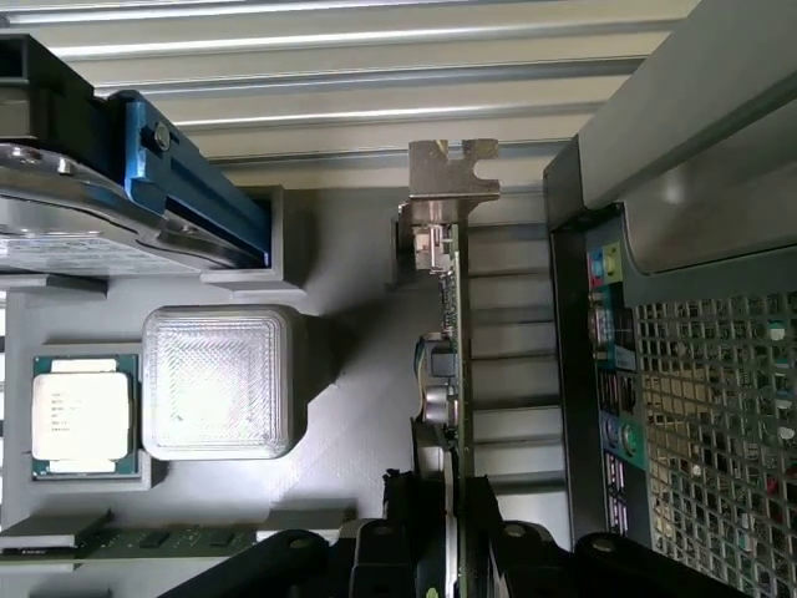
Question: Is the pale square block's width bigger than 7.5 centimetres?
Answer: no

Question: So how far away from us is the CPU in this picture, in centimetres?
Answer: 21.1 centimetres

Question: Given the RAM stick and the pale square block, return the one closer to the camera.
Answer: the pale square block

